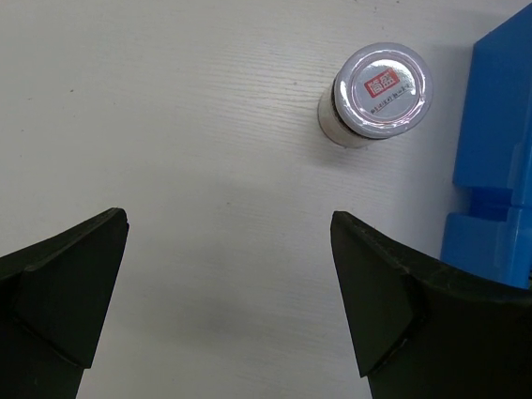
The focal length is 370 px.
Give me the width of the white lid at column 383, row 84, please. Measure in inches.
I'd put it at 2.4 in.

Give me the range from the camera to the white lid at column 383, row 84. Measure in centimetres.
The camera is 23.5 cm from the white lid at column 383, row 84.

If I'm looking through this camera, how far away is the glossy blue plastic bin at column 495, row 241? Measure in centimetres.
Approximately 24.1 cm.

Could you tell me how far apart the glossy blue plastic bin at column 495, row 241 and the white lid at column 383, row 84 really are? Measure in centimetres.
Approximately 12.8 cm.

